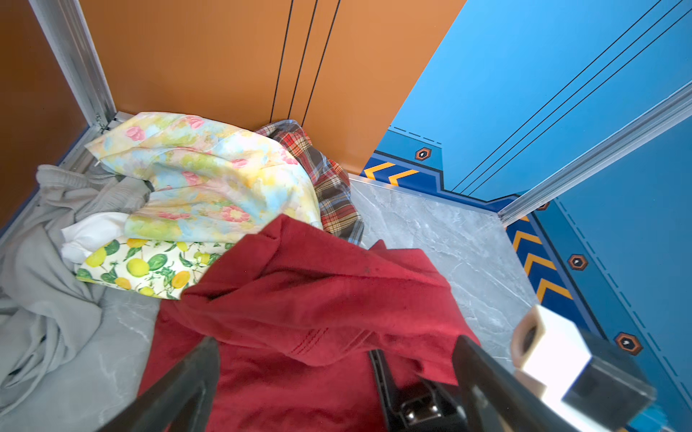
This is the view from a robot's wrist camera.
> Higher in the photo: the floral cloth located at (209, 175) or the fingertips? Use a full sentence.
In the photo, the floral cloth located at (209, 175) appears higher than the fingertips.
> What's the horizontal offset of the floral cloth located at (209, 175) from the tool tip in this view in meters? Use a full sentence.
To line the gripper up with the floral cloth located at (209, 175), it needs to move 0.219 m to the left.
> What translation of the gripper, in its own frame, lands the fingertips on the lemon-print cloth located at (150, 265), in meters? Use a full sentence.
Measured from the fingertips in the gripper frame, the lemon-print cloth located at (150, 265) lies 0.233 m to the left, 0.106 m down and 0.186 m forward.
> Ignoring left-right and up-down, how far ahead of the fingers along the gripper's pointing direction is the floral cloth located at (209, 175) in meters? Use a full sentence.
The axial distance from the jaws to the floral cloth located at (209, 175) is 0.348 m.
